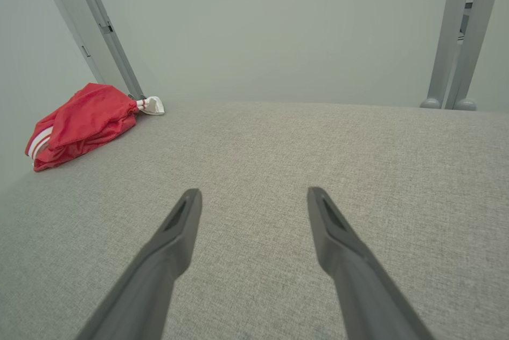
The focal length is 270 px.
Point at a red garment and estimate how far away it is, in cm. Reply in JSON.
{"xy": [95, 116], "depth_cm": 44.0}
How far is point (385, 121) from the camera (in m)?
0.33
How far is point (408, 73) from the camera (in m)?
0.59
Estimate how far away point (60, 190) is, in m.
0.37
